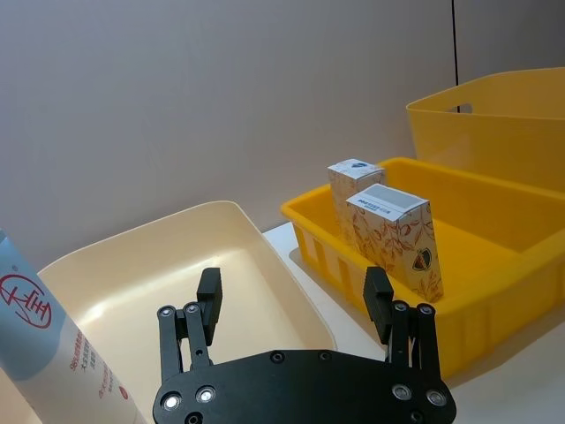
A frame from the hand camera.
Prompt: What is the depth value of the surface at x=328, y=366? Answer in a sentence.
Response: I'd say 124 millimetres.

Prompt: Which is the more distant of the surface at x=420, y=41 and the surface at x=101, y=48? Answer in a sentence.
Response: The surface at x=420, y=41 is farther.

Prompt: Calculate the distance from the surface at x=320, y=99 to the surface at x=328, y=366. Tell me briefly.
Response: Best guess: 427 millimetres.

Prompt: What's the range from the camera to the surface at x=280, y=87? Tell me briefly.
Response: 462 millimetres.

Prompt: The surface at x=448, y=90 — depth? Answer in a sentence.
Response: It's roughly 519 millimetres from the lens.

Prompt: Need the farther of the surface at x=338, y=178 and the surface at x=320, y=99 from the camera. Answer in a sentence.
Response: My answer is the surface at x=320, y=99.

